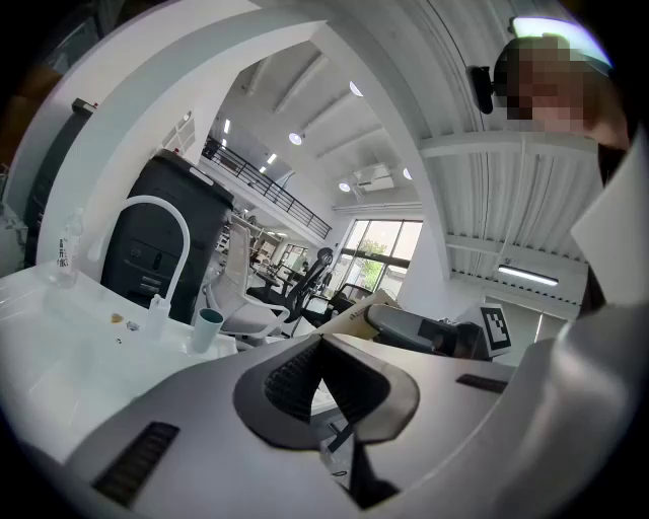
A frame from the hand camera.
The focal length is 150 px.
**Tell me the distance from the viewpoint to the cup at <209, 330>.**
34 centimetres

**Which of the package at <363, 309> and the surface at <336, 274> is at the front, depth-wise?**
The package at <363, 309>

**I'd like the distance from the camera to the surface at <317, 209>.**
675 centimetres

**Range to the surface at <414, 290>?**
389 centimetres

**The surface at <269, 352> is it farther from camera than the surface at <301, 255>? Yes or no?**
No

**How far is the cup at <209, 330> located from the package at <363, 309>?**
43 centimetres

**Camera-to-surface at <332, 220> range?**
727 centimetres

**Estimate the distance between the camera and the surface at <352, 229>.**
657 centimetres

